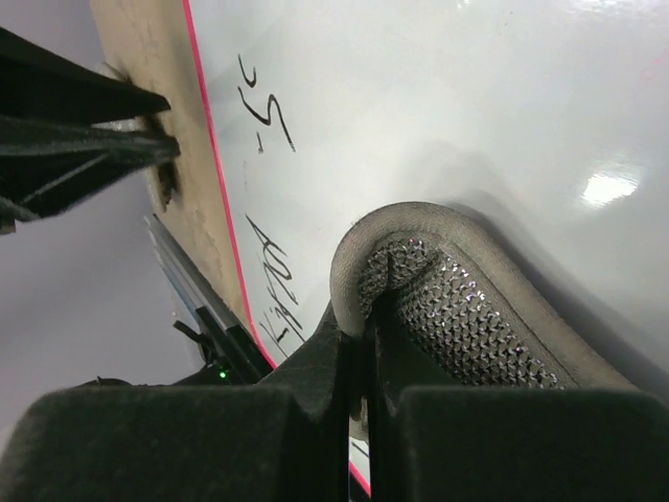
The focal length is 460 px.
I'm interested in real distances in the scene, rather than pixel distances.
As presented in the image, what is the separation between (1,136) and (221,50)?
0.323 feet

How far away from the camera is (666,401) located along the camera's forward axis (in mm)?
75

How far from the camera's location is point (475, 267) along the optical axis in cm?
9.8

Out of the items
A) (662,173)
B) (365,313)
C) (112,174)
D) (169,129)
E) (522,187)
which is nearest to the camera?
(662,173)

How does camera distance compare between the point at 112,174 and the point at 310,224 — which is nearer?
the point at 310,224

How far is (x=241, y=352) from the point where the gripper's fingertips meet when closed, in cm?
25.6

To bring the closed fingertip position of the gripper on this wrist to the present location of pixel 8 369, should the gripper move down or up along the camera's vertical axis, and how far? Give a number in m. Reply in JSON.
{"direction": "down", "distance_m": 0.120}

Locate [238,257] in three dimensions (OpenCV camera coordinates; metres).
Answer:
(-0.059, 0.004, 0.289)

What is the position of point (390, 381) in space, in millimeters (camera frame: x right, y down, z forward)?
(10, 23, 78)

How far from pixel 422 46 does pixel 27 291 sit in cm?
61.1

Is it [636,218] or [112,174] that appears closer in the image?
[636,218]

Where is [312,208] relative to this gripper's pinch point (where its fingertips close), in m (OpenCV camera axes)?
(-0.017, -0.044, 0.023)

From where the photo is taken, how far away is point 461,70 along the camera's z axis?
9.0cm

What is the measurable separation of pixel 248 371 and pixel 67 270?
33.9 centimetres

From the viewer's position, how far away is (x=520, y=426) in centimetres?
3.1

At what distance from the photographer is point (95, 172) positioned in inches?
9.93

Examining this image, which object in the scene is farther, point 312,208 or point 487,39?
point 312,208

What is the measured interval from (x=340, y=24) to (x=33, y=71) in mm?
173

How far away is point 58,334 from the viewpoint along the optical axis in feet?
1.978

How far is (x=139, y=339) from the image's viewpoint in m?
0.672

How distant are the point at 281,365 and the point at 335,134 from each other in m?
0.077

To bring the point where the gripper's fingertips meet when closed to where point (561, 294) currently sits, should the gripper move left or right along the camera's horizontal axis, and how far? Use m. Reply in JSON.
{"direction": "right", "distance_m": 0.037}

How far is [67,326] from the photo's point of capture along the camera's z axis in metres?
0.606

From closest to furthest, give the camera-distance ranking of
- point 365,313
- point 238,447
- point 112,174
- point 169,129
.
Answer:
point 238,447, point 365,313, point 112,174, point 169,129

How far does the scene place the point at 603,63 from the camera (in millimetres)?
66

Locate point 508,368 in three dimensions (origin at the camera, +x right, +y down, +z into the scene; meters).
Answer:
(0.037, 0.025, 0.094)

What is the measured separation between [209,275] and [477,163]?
34.3cm
